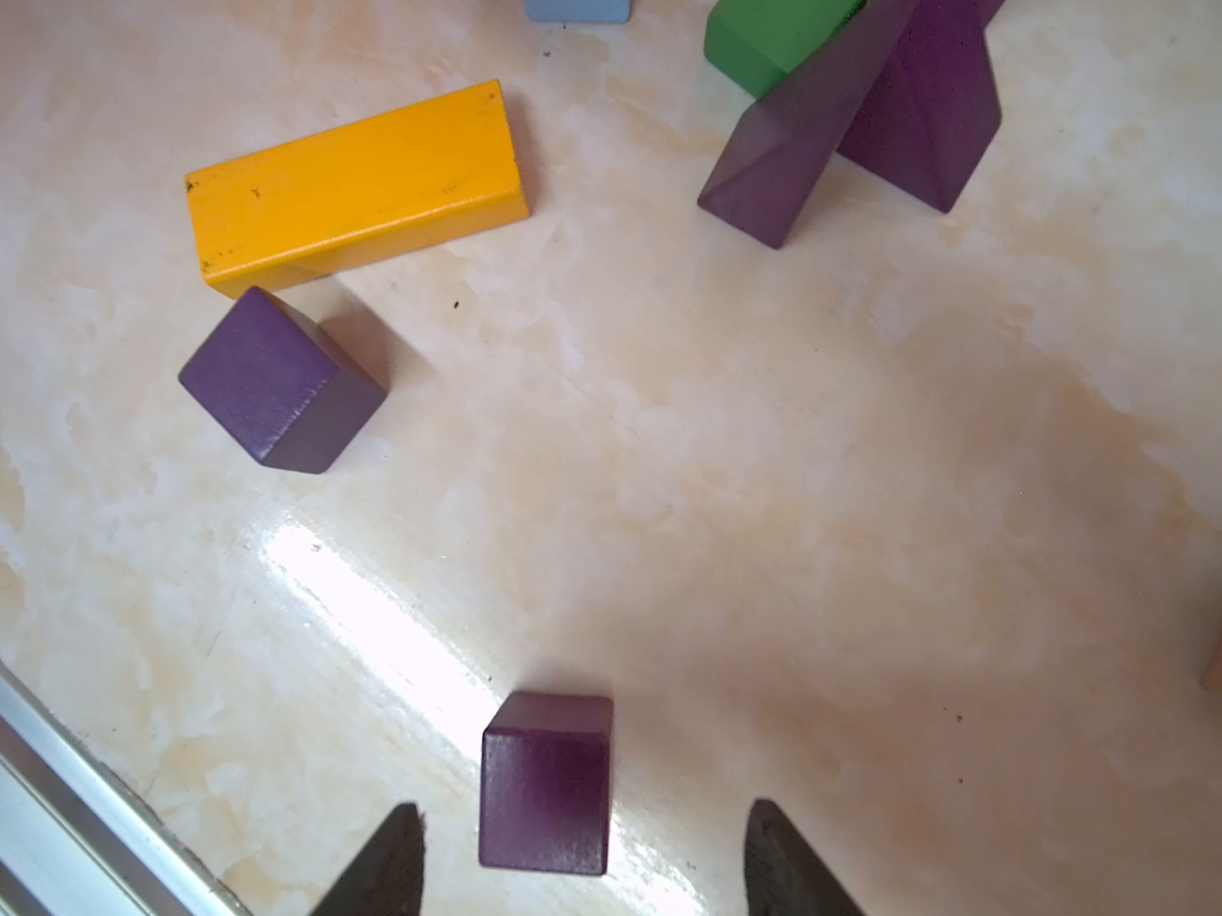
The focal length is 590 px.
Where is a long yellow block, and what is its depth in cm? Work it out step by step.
Position in the image: (408, 179)
Edges: (196, 239), (512, 148)
Span in pixels = sqrt((512 - 196)^2 + (239 - 148)^2) = 329 px
Real span ≈ 8.9 cm
Distance from the camera = focal length * real span / span in pixels = 590 * 8.9 / 329 = 16.0 cm
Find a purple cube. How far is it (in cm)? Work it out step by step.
Position in the image: (547, 735)
Edges: (481, 779), (609, 786)
Span in pixels = sqrt((609 - 481)^2 + (786 - 779)^2) = 128 px
Real span ≈ 2.9 cm
Distance from the camera = focal length * real span / span in pixels = 590 * 2.9 / 128 = 13.4 cm
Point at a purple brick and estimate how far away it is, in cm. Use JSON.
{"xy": [925, 125], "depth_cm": 13.9}
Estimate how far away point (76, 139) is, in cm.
18.0
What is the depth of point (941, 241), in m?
0.158
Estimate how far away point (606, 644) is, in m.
0.161
